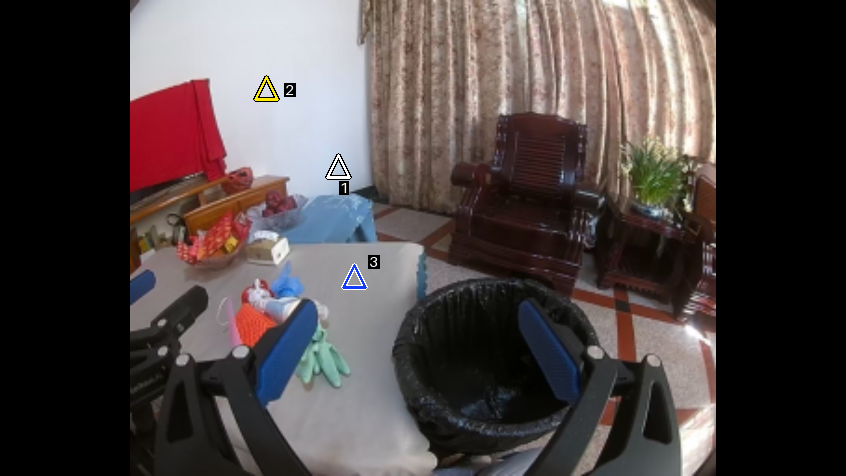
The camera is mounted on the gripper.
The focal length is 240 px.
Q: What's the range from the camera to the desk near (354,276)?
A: 0.56 m
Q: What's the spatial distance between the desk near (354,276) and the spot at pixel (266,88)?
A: 1.97 m
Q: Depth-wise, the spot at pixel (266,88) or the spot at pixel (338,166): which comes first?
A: the spot at pixel (266,88)
